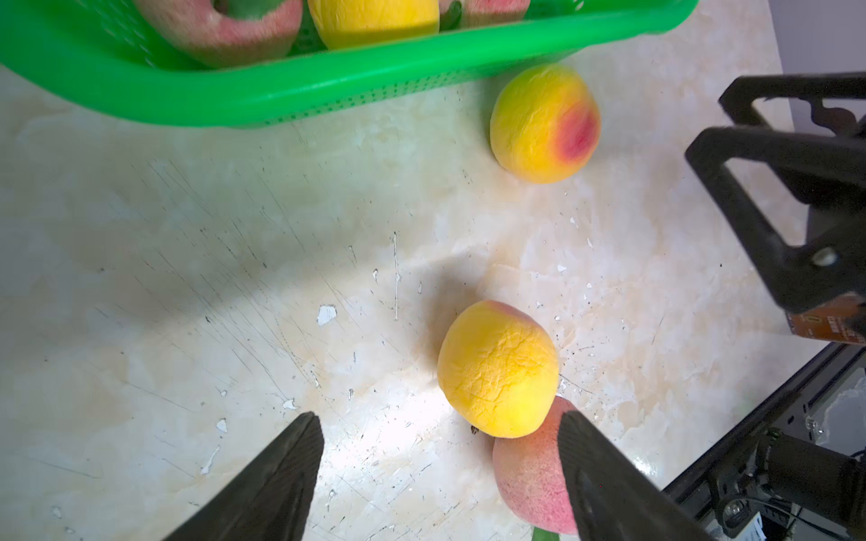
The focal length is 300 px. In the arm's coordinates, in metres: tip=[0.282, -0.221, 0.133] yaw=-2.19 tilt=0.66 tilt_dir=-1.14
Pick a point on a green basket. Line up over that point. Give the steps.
Green basket: pixel (85, 48)
Where the gripper would land: (373, 354)
Offset right in the image ≈ -0.103 m
Offset up in the image ≈ 0.111 m
Image right, in the arm's axes = (cos(yaw), sin(yaw)) = (cos(-2.19), sin(-2.19)) = (-0.580, -0.814)
Image up, in the arm's axes = (-sin(yaw), cos(yaw)) = (0.814, -0.580)
Move = offset right × image right + offset up × image up = -0.103 × (-0.580, -0.814) + 0.111 × (0.814, -0.580) = (0.150, 0.019) m
New position = tip + move = (0.282, -0.221) + (0.150, 0.019) = (0.432, -0.202) m
Length of the move = √(0.150² + 0.019²) = 0.151 m
Lined up to begin with (within 0.02 m)? 0.151 ≥ 0.02, so no
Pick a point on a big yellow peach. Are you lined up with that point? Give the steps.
Big yellow peach: pixel (545, 122)
Where the gripper would land: (373, 354)
Offset right in the image ≈ 0.095 m
Offset up in the image ≈ 0.139 m
Image right, in the arm's axes = (cos(yaw), sin(yaw)) = (cos(-2.19), sin(-2.19)) = (-0.580, -0.814)
Image up, in the arm's axes = (-sin(yaw), cos(yaw)) = (0.814, -0.580)
Move = offset right × image right + offset up × image up = 0.095 × (-0.580, -0.814) + 0.139 × (0.814, -0.580) = (0.058, -0.158) m
New position = tip + move = (0.282, -0.221) + (0.058, -0.158) = (0.340, -0.379) m
Length of the move = √(0.058² + (-0.158)²) = 0.168 m
Lined up (within 0.02 m)? 0.168 ≥ 0.02, so no
